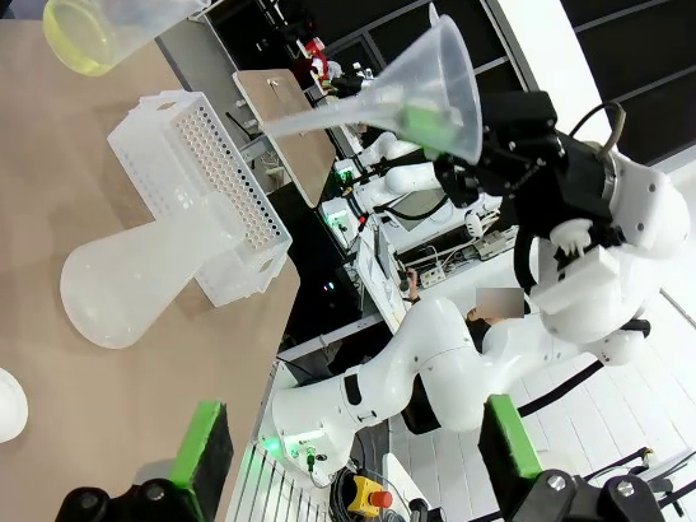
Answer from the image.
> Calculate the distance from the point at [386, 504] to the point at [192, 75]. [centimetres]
323 centimeters
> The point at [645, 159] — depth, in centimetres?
415 centimeters
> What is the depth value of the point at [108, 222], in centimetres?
46 centimeters
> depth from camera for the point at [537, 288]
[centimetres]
34 centimeters
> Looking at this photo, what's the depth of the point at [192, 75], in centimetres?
317 centimeters
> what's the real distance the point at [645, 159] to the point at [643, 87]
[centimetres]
80 centimeters
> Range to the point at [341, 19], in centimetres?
393 centimeters
